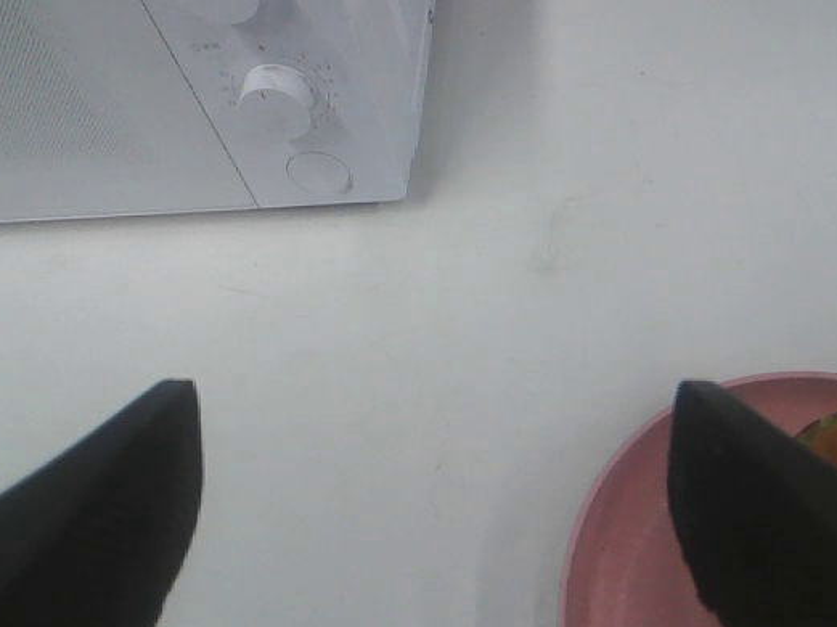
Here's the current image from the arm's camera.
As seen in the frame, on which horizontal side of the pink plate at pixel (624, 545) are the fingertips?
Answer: left
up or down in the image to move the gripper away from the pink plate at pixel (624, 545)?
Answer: up
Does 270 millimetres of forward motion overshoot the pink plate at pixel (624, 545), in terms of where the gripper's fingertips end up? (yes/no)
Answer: yes
